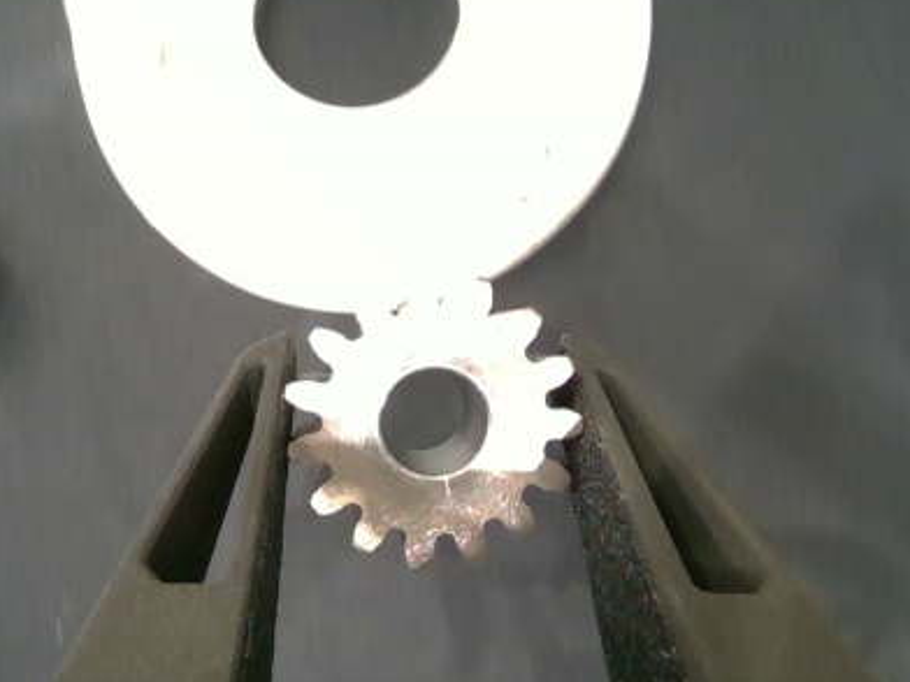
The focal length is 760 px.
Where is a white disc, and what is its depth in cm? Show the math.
Location: (337, 202)
Endpoints: (100, 139), (620, 139)
Size in the image = 620 - 100 = 520 px
Physical size ≈ 12.5 cm
Depth = focal length × physical size / size in the image = 760 × 12.5 / 520 = 18.3 cm
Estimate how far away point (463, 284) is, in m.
0.10
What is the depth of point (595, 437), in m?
0.10
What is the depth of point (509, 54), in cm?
17.8
